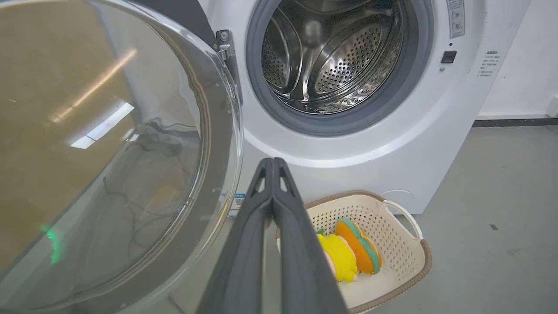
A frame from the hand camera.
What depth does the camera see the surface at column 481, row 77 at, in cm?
38cm

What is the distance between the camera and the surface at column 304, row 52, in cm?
74cm

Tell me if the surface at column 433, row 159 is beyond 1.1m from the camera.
Nope

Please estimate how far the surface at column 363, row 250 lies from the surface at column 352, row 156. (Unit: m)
0.23m

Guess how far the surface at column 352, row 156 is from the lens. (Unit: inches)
21in

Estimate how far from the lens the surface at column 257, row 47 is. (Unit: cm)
38cm

